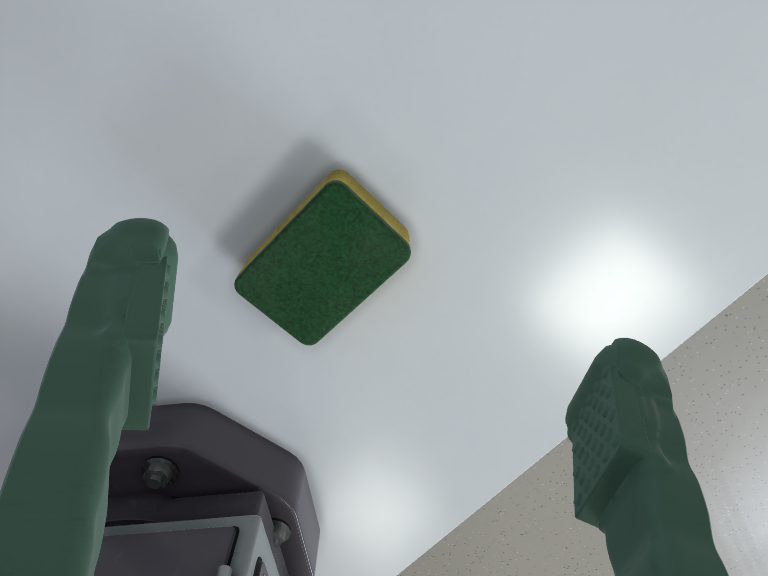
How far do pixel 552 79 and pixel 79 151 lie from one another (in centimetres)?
27.8

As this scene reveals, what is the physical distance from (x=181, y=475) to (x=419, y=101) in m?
0.295

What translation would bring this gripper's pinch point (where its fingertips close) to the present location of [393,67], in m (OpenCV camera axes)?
(0.005, -0.132, 0.167)

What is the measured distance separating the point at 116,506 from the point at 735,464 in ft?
5.128

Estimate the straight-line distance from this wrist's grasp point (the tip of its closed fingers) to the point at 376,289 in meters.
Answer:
0.196

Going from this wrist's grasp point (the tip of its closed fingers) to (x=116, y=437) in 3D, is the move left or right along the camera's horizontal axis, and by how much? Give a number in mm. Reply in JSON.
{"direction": "left", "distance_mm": 44}

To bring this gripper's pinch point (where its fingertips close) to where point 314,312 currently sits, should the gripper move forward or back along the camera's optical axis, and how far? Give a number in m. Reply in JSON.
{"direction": "forward", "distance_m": 0.202}

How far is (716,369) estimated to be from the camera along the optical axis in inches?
51.22

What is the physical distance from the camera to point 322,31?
295mm

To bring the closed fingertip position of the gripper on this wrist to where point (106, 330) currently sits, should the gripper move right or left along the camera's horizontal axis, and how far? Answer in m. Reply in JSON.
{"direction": "left", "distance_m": 0.047}

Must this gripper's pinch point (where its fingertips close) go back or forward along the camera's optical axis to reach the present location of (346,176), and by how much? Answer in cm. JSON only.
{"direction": "forward", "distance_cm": 18.3}

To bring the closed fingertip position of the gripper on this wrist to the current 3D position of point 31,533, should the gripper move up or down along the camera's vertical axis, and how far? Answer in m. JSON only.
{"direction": "down", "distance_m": 0.017}

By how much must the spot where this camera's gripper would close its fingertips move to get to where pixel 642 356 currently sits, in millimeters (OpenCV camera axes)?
(59, 5, -10)

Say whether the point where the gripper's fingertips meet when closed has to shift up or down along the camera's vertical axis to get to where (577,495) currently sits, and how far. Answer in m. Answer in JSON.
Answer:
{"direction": "down", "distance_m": 0.033}

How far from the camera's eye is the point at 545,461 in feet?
4.715

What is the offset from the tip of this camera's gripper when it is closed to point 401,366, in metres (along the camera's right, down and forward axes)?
(0.012, 0.046, 0.259)

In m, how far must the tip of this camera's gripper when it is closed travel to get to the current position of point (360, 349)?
0.255

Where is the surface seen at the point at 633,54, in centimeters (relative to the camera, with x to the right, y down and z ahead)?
(13.6, -12.8, 29.9)

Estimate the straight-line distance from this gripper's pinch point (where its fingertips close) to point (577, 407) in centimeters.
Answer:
5.1

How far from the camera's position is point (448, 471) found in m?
0.440
